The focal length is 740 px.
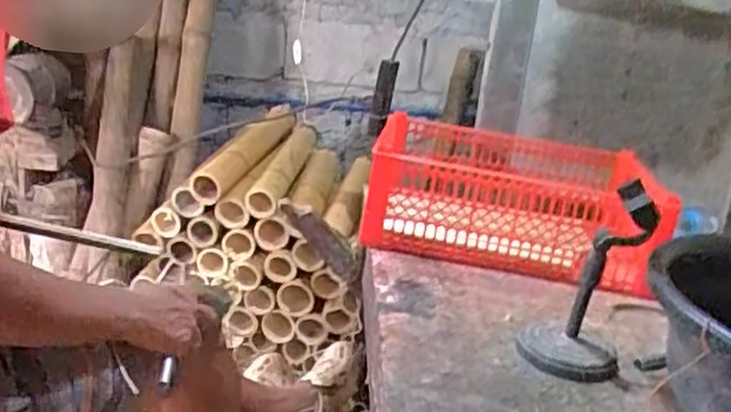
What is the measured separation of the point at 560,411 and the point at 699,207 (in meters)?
0.767

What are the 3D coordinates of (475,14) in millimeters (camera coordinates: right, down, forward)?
(274, -474, 1839)

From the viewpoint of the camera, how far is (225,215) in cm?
148.9

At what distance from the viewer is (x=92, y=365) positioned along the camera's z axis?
2.568ft

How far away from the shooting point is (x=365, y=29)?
187.7cm

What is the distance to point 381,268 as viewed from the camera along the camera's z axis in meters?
0.978

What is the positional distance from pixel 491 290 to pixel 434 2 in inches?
38.89

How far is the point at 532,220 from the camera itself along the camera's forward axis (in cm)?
101.9

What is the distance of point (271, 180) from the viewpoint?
1.606m

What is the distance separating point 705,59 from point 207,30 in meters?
1.112

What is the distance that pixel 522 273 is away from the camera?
3.362 ft

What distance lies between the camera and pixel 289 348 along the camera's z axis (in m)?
1.550

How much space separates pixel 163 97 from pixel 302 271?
558 mm

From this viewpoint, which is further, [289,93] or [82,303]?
[289,93]

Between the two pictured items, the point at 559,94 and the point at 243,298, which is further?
the point at 243,298

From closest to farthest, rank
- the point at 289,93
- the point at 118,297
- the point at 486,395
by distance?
the point at 486,395, the point at 118,297, the point at 289,93

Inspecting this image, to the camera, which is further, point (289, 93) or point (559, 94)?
point (289, 93)

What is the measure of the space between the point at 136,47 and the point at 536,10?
95.4cm

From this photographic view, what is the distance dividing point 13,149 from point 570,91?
1138 mm

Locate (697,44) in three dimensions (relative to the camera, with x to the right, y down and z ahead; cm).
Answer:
(55.6, -27.0, 123.9)

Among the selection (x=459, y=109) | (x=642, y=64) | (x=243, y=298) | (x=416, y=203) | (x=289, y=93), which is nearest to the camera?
(x=416, y=203)

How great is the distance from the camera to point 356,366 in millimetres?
1346

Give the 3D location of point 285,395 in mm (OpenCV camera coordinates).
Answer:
(-139, 328, 1285)
